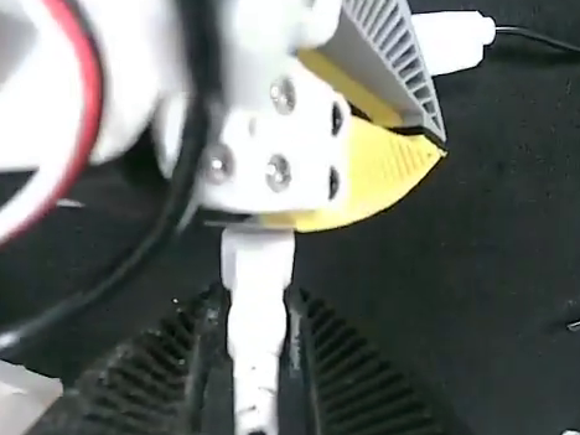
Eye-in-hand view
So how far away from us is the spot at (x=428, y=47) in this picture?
about 207 mm
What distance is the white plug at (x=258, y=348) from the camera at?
about 119 mm
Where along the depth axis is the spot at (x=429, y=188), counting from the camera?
about 242 mm
